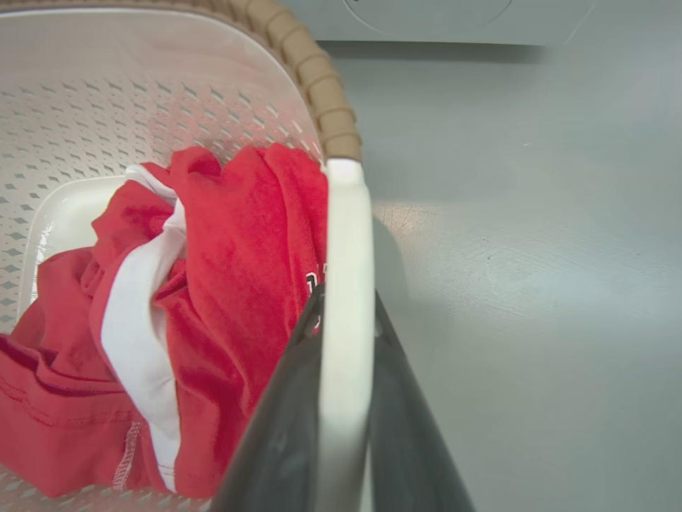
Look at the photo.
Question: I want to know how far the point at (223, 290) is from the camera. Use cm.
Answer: 14.0 centimeters

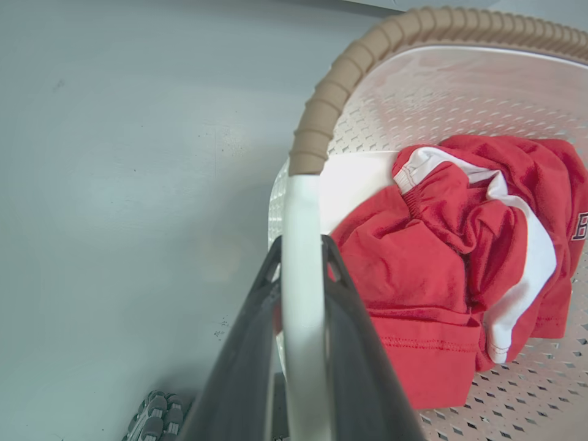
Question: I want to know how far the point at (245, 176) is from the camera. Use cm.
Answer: 41.1 centimeters

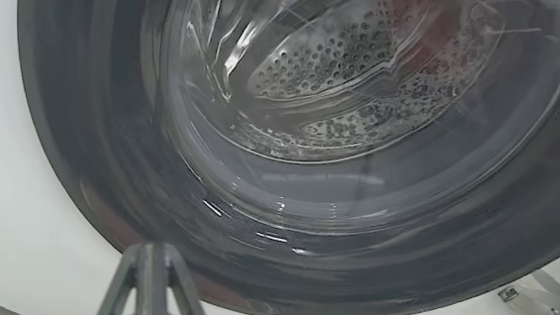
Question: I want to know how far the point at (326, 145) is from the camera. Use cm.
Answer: 50.4 centimeters

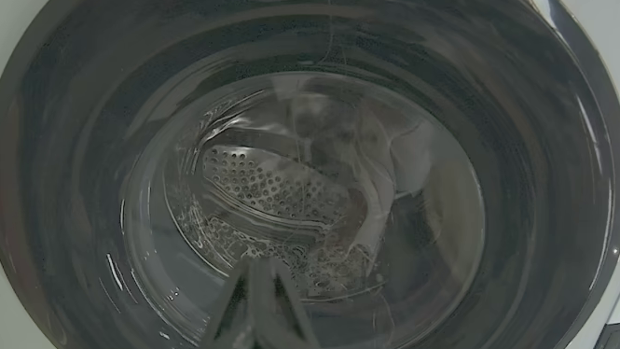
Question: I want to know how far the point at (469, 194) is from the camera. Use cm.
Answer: 37.6 centimeters

